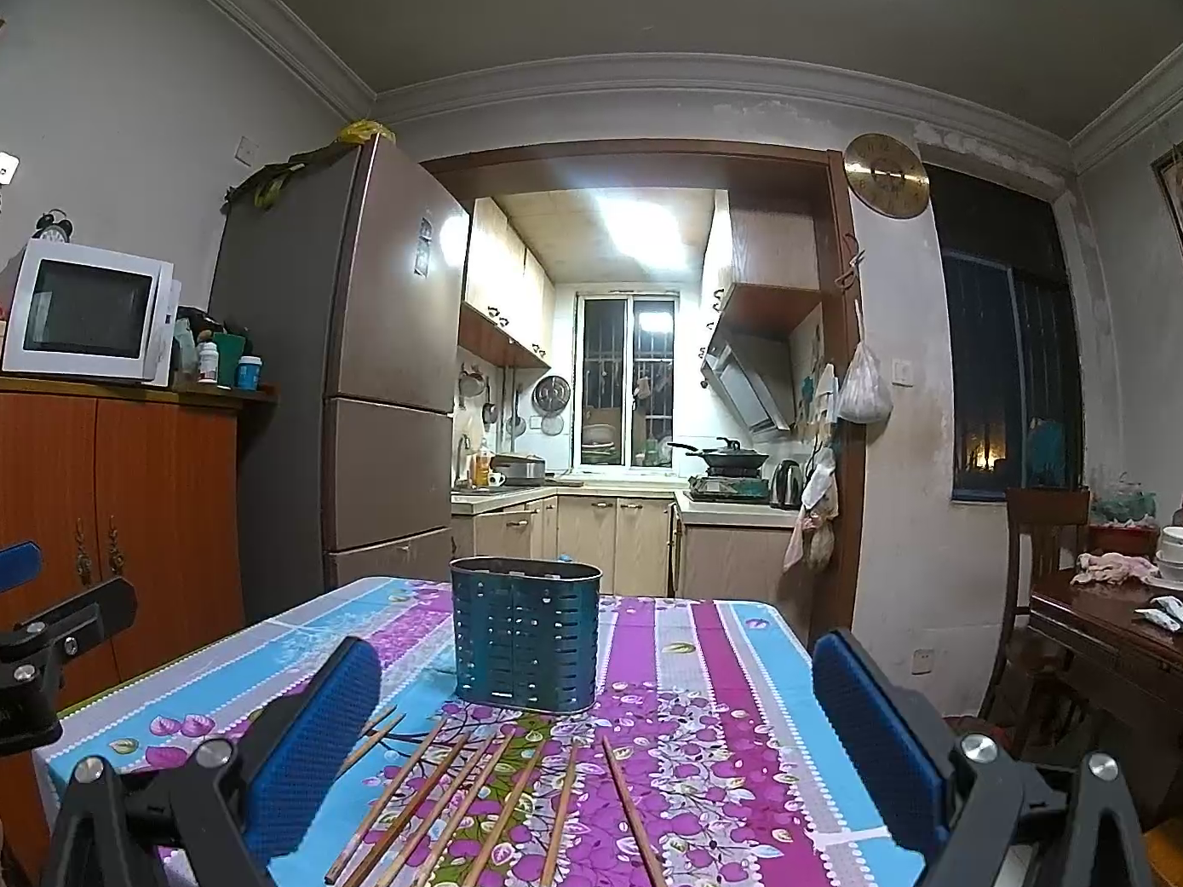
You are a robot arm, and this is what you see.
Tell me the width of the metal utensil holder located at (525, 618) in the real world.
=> 14.0 cm
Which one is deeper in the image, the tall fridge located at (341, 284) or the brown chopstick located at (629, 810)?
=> the tall fridge
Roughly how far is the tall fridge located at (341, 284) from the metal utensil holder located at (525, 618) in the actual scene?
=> 97.5 cm
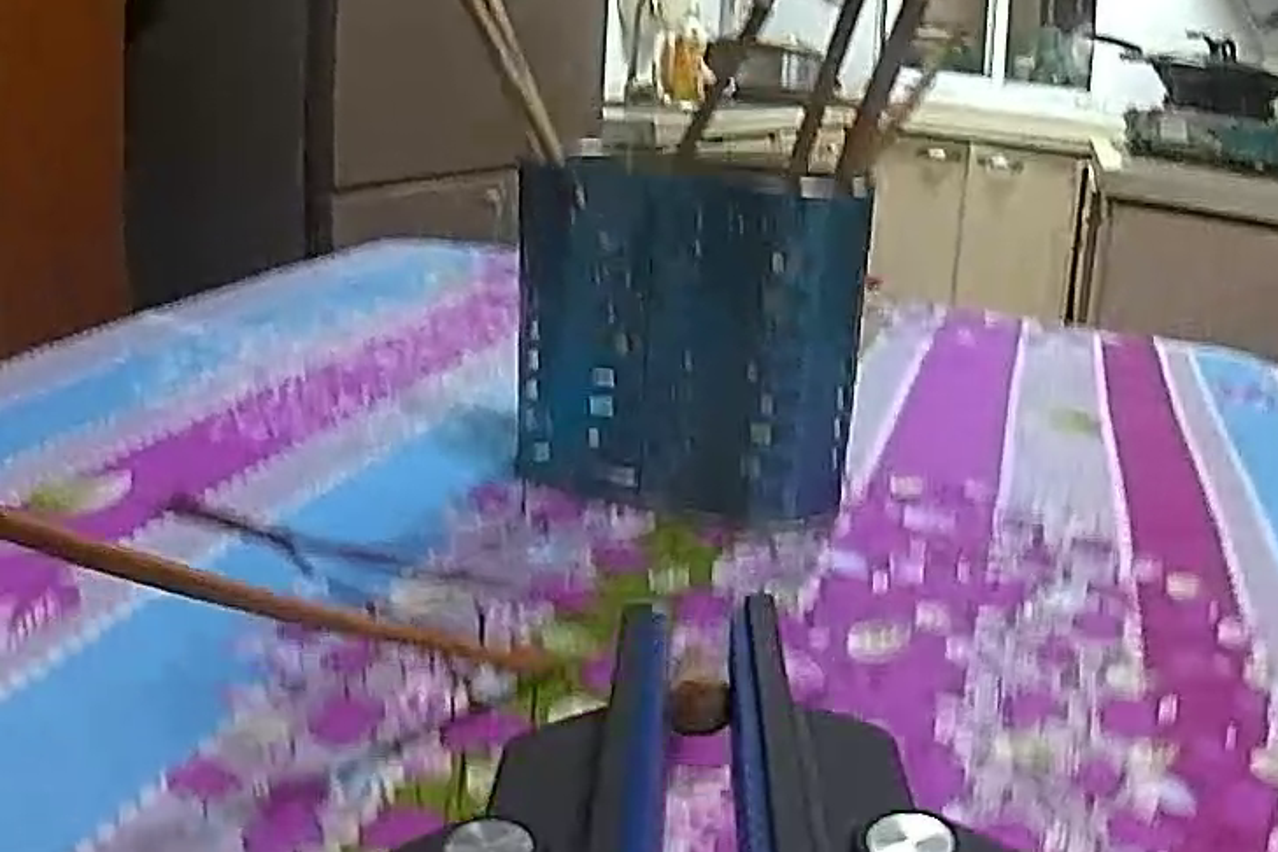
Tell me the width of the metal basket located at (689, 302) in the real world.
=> 13.8 cm
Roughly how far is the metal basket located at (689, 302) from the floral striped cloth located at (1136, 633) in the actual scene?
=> 20.8 cm
